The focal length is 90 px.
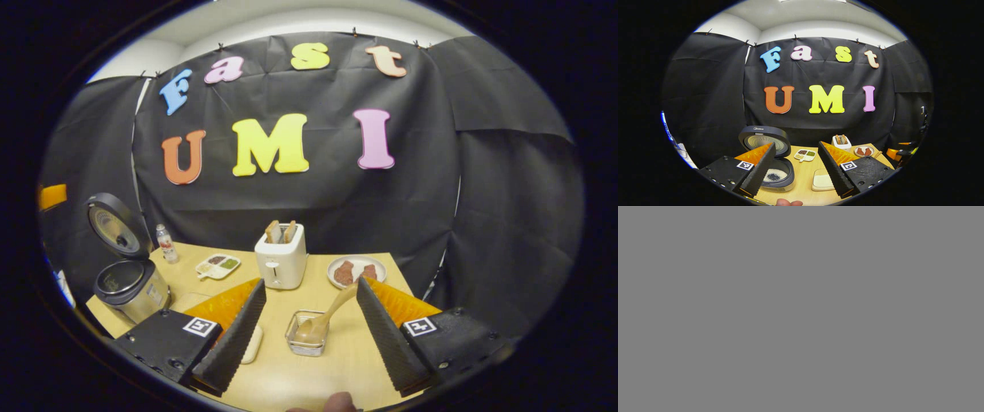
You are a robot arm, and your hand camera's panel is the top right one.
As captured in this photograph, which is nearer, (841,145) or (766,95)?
(841,145)

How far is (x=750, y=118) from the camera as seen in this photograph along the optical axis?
917mm

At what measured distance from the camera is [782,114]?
870 millimetres

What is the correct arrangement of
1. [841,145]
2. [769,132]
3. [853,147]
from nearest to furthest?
1. [769,132]
2. [841,145]
3. [853,147]

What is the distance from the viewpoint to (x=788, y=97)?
86.5 centimetres

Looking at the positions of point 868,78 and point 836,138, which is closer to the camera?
point 836,138

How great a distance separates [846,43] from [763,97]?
3.841 feet

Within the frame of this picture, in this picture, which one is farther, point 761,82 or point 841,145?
point 761,82

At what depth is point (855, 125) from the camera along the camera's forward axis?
0.750m

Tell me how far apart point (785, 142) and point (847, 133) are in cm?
71.8

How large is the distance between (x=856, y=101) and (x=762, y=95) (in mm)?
938

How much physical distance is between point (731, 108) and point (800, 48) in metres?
1.012

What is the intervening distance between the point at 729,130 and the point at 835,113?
1.078m

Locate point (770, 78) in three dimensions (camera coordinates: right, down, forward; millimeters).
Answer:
(-306, -293, 884)

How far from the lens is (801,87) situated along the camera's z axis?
0.851m

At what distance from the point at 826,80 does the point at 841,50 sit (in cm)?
44.6

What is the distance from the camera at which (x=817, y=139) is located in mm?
789

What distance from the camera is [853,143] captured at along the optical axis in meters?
0.747

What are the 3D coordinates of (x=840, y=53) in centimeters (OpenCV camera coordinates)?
(42.2, -59.6, 74.8)

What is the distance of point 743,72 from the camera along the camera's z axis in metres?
0.842

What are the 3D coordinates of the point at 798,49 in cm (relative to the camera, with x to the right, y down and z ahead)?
(-2.1, -65.4, 81.5)

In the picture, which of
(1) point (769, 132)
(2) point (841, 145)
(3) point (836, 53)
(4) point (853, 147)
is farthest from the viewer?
(3) point (836, 53)

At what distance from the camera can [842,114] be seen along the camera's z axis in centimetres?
77.9
